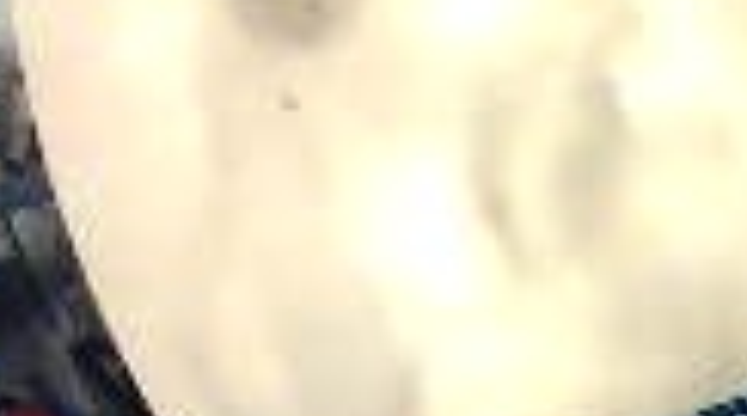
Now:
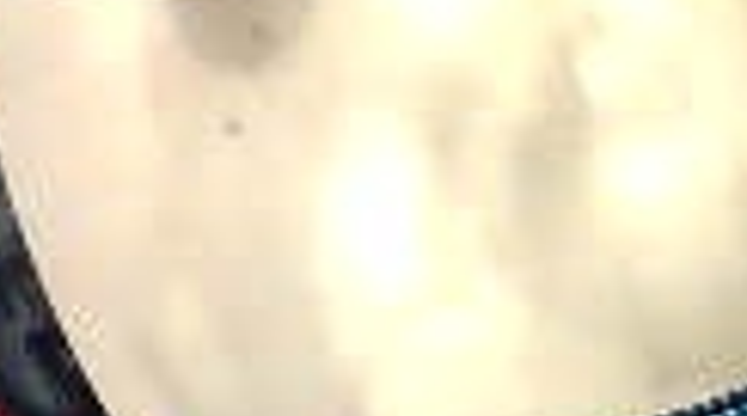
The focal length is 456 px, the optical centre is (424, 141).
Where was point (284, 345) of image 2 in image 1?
[341, 332]
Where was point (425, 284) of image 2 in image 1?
[490, 260]
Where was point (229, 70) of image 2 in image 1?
[284, 44]
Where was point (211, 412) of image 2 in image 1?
[261, 408]
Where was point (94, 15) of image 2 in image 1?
[142, 1]
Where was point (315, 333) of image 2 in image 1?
[373, 318]
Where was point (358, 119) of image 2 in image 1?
[418, 88]
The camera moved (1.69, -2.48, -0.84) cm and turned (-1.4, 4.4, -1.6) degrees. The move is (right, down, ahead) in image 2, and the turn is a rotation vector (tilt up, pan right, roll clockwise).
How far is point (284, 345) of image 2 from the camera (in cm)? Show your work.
Same point in image 1: (341, 332)
Lens distortion: too large to triangulate
Estimated depth ≈ 31.5 cm
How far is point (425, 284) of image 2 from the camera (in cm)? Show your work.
Same point in image 1: (490, 260)
Lens distortion: small
With the camera's turn undone = (490, 260) rotated by (1.4, -4.4, 1.6) degrees = (451, 249)
Parallax in y = 249 − 284 = -35 px
Pixels from centre = 249 − 141 = 108 px
Depth = (focal length × move down − pixels from centre × move ahead) ÷ parallax = (456 × (-2.48) − 108 × (-0.84)) ÷ (-35) = (-1130.88 − (-90.72)) ÷ (-35) = -1040.16 ÷ (-35) = 29.7 cm
